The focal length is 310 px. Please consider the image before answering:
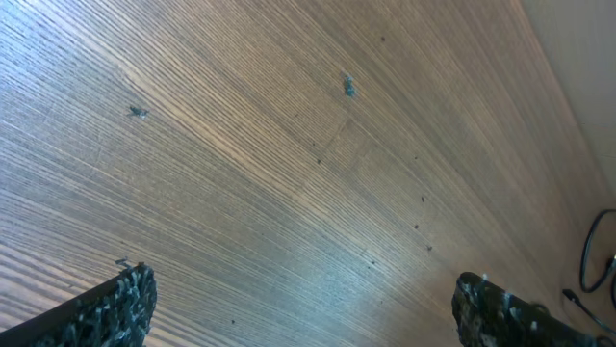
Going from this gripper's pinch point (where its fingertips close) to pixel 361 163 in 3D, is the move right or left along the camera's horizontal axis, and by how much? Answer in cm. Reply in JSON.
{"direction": "right", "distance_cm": 5.3}

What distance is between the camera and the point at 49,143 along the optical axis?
194mm

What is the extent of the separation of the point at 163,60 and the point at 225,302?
195 mm

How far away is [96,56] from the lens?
0.200m

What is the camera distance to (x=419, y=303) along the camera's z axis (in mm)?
374

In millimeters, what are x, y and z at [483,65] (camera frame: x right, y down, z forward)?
(214, -133, 378)

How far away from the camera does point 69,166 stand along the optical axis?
201mm

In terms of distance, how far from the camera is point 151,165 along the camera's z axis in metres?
0.223

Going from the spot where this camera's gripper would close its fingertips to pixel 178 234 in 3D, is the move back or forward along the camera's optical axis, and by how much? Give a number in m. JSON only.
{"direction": "forward", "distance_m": 0.142}

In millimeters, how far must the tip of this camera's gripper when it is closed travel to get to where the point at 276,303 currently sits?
208

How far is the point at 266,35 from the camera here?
25.0 centimetres

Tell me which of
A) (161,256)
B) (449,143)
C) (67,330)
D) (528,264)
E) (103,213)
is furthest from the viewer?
(528,264)

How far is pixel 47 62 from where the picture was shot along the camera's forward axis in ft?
0.622

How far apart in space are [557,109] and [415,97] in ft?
0.979

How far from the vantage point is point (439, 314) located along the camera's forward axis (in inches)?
15.57

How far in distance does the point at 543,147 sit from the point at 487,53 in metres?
0.192

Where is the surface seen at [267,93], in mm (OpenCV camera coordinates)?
(-34, -66, 256)

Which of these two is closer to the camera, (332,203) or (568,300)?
(332,203)

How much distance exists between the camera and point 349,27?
28.6cm

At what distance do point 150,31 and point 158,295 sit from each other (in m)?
0.192

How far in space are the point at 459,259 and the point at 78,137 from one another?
0.421 metres

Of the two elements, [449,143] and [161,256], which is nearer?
[161,256]

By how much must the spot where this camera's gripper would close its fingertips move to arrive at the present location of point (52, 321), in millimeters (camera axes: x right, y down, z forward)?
(-49, -5, -36)

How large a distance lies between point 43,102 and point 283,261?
0.682 ft

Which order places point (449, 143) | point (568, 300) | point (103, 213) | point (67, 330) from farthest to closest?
point (568, 300) > point (449, 143) > point (103, 213) > point (67, 330)

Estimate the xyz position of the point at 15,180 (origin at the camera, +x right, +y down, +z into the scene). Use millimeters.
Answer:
(-179, 4, 189)

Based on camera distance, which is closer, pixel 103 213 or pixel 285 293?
pixel 103 213
